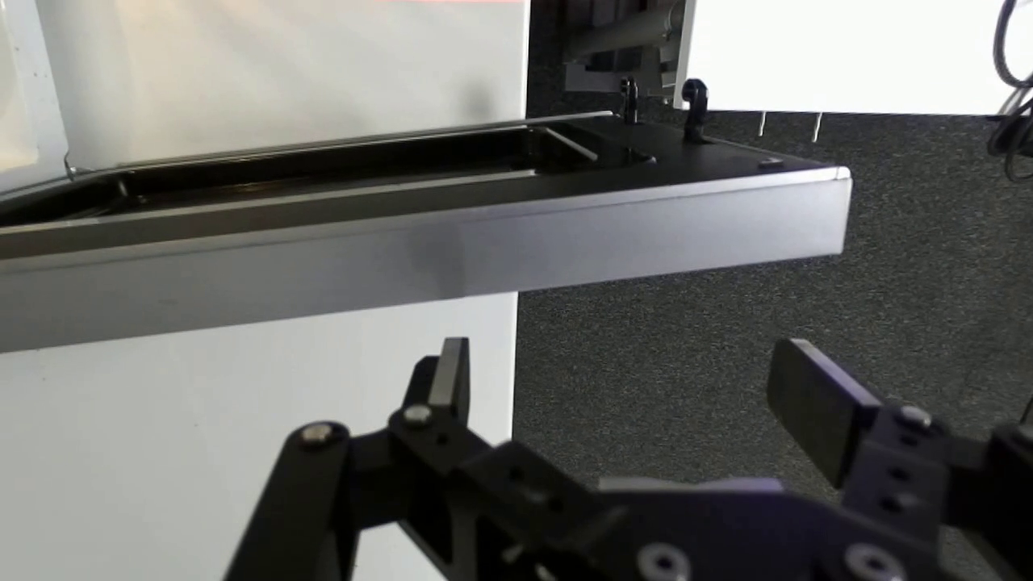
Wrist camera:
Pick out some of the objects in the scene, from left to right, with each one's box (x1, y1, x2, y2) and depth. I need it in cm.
white table: [0, 0, 529, 581]; 47.0 cm
white table: [677, 0, 1033, 115]; 54.6 cm
black cable: [988, 0, 1033, 182]; 58.8 cm

